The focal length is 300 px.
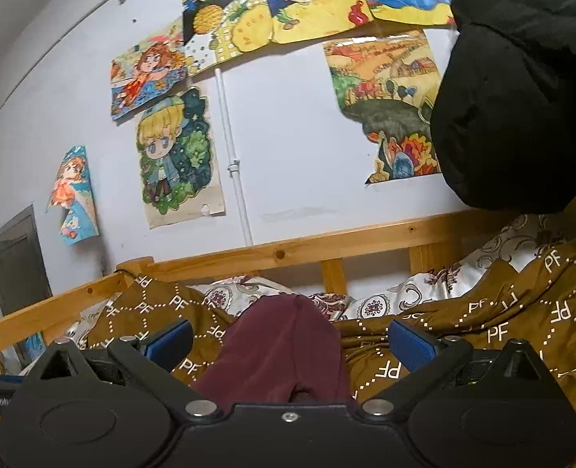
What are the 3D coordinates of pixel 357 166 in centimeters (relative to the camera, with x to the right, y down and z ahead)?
(16.6, -16.1, 69.3)

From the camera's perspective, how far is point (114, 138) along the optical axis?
0.860m

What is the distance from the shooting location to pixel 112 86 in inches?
33.06

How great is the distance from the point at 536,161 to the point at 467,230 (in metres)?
0.311

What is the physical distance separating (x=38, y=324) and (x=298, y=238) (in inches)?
24.78

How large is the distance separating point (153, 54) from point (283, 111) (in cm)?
51.2

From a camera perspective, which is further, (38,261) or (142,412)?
(38,261)

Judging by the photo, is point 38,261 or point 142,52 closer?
point 142,52

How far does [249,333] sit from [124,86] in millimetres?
899

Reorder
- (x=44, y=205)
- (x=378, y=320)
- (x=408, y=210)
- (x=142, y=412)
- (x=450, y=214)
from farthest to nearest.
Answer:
1. (x=44, y=205)
2. (x=408, y=210)
3. (x=450, y=214)
4. (x=378, y=320)
5. (x=142, y=412)

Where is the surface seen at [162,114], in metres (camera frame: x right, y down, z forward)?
(-0.376, -0.364, 0.802)

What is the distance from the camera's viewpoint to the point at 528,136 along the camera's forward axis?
279mm

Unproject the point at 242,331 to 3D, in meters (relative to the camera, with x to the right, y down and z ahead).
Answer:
(-0.076, 0.162, 0.482)

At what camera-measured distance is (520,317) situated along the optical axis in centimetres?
31.4

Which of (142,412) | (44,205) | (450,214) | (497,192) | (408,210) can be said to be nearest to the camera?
(142,412)

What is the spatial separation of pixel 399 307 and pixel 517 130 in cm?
38.5

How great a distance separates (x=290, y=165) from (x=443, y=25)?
1.907 ft

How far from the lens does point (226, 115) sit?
75.6cm

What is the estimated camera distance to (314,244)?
2.200 feet

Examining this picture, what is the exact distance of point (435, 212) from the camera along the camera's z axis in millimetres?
656

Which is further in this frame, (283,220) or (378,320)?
(283,220)

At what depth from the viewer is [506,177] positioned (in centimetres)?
32.5

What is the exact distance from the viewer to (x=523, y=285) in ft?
1.012
